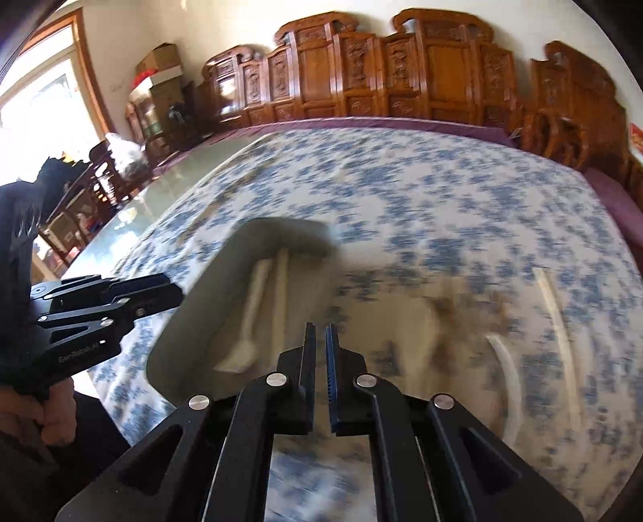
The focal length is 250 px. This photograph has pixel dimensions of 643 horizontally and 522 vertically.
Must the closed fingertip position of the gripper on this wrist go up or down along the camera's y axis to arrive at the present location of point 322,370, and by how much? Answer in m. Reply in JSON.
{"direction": "down", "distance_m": 0.049}

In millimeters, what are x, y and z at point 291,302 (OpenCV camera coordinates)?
(-29, 32, 250)

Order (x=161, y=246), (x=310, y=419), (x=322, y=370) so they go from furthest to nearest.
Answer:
(x=161, y=246) → (x=322, y=370) → (x=310, y=419)

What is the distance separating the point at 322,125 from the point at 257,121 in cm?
59.5

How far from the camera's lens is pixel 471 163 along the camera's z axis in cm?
39.2

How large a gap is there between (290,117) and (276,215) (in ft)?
4.109

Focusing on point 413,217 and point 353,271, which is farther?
point 413,217

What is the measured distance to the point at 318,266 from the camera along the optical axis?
274mm

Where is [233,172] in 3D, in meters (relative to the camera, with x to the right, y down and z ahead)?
(-0.208, -0.237, 0.537)

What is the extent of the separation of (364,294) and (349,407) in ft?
0.587

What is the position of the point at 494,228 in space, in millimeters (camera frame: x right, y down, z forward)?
(234, -57, 268)

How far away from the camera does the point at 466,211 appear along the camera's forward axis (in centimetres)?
29.9

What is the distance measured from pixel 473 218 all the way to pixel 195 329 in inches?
14.37

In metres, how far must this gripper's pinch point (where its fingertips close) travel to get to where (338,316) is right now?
0.103

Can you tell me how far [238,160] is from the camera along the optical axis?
590mm

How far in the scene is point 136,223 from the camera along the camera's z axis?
499mm

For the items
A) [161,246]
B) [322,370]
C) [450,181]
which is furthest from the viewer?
[161,246]

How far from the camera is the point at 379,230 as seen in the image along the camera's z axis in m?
0.301

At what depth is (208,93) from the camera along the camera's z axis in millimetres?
1391

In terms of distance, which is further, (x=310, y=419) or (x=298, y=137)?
(x=298, y=137)

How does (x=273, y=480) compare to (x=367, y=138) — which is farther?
(x=367, y=138)

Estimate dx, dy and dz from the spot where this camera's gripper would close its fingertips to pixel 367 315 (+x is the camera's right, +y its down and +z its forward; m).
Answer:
(0.043, 0.005, 0.096)

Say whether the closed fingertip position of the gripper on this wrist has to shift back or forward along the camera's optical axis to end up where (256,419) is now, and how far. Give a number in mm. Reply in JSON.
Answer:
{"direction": "back", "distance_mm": 72}

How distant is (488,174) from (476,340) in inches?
13.67

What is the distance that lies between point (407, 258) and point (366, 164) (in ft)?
0.836

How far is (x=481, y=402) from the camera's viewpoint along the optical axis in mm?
147

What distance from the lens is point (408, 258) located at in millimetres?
262
